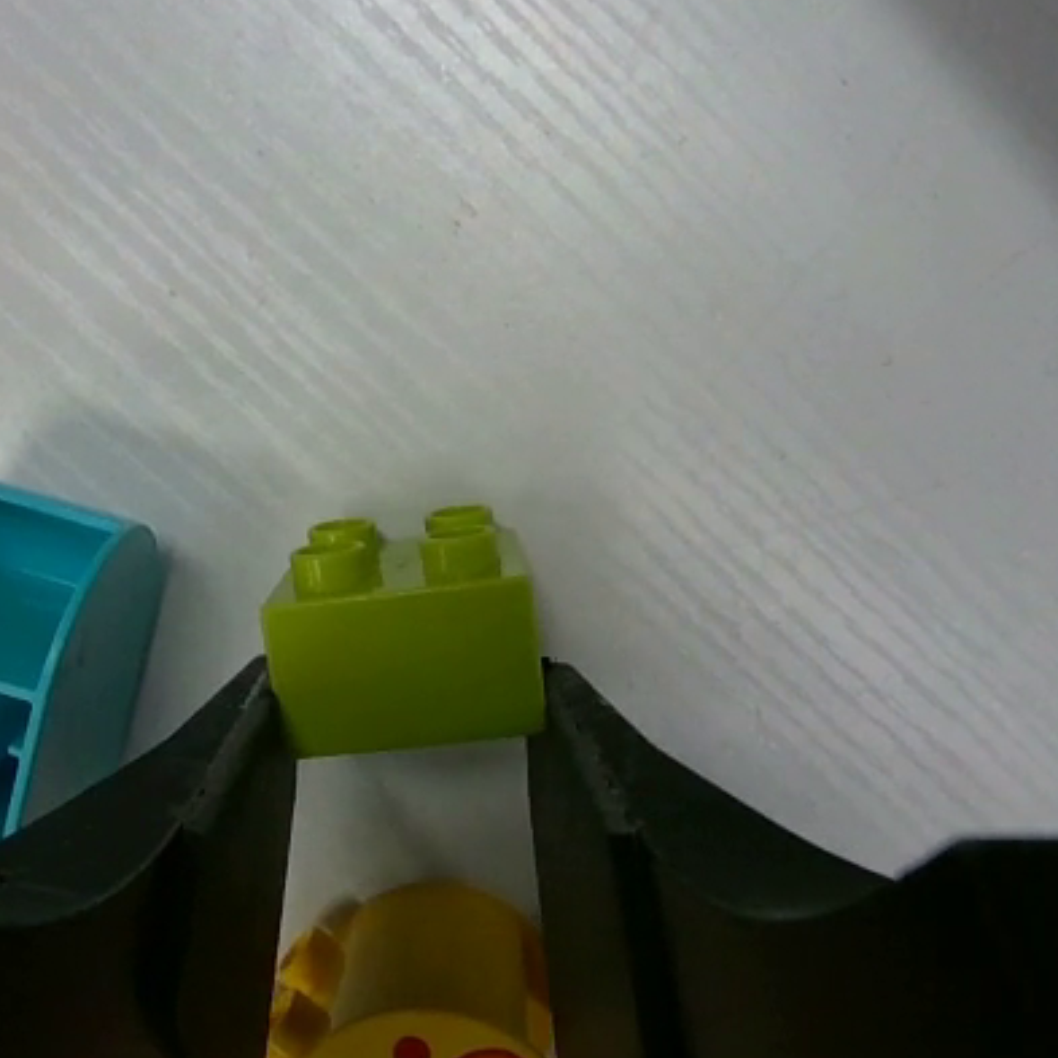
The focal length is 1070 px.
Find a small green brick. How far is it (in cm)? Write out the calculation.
Pixel: (399, 644)
Edges: (267, 645), (535, 616)
Span in the image = √((535 - 267)² + (645 - 616)²) = 270 px
Real span ≈ 3.1 cm
Distance = focal length · real span / span in the image = 1070 · 3.1 / 270 = 12.3 cm
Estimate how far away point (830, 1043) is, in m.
0.05
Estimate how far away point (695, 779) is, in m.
0.10
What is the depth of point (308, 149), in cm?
14.3
